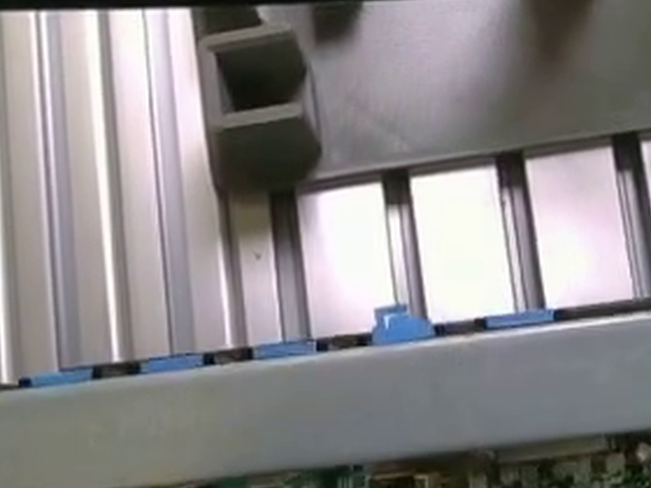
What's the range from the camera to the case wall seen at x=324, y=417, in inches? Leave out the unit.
5.2
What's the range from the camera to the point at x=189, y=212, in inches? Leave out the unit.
12.5
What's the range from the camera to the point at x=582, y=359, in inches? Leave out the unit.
5.1
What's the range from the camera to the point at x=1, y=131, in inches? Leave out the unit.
13.1
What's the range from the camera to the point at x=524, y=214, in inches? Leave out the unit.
12.0
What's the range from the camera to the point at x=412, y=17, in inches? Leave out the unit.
12.5
